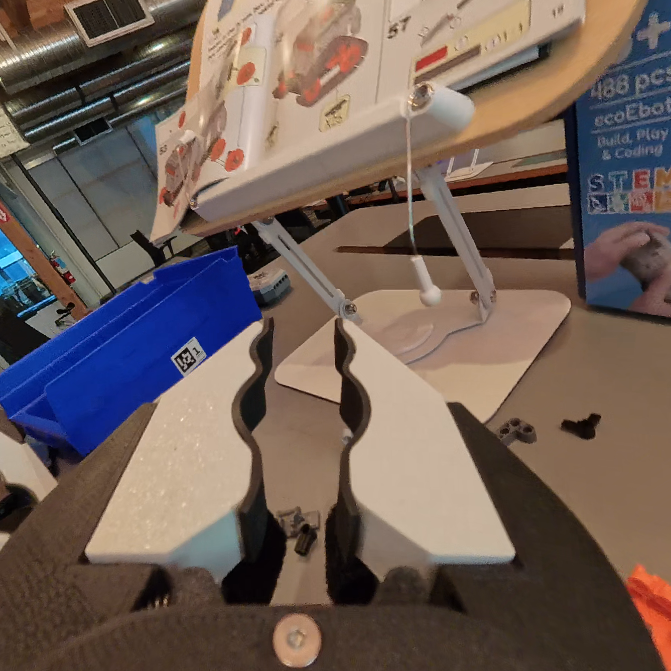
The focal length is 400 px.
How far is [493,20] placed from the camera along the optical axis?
0.625ft

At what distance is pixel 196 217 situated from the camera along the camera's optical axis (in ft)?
1.15

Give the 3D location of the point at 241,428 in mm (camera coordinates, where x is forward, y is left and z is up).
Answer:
(83, 20, -20)

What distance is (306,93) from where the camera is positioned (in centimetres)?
25.7

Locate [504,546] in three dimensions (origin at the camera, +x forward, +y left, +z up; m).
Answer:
(0.065, -0.026, -0.034)

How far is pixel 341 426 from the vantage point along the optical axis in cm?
30.2

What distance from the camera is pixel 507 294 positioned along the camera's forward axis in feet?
1.18

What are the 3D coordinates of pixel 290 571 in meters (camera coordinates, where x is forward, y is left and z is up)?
(0.213, 0.025, -0.130)

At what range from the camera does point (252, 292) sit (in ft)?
1.77

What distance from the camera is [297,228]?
2855 millimetres

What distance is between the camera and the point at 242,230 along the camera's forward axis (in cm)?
482.2

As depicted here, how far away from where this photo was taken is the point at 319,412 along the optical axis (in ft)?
1.07

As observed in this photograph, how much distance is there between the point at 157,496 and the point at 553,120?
2602 millimetres

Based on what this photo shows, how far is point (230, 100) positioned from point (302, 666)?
1.103 feet

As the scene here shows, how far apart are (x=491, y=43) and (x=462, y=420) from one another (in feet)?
0.58
